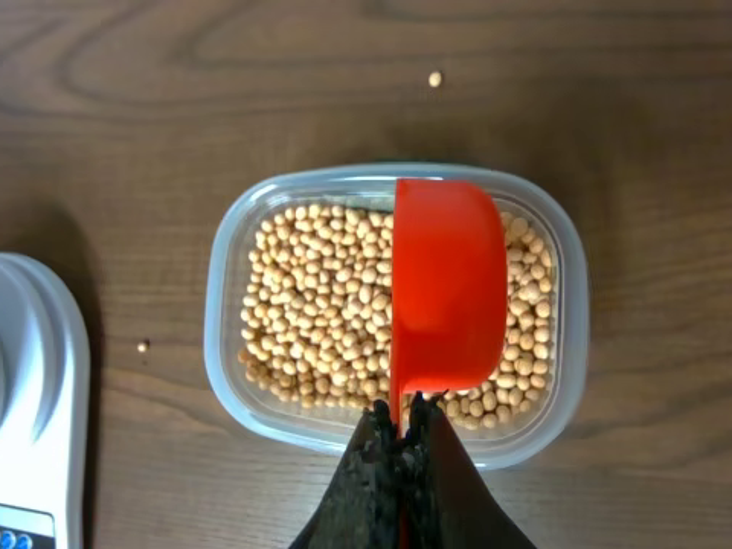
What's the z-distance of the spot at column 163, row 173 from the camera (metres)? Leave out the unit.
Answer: 0.331
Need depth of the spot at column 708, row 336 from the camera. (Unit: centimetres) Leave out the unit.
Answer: 22.3
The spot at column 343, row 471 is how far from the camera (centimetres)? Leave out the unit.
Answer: 7.6
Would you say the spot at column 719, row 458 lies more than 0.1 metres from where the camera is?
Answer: Yes
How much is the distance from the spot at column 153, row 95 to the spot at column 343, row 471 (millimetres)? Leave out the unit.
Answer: 334
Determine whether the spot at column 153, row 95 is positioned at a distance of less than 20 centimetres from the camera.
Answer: No
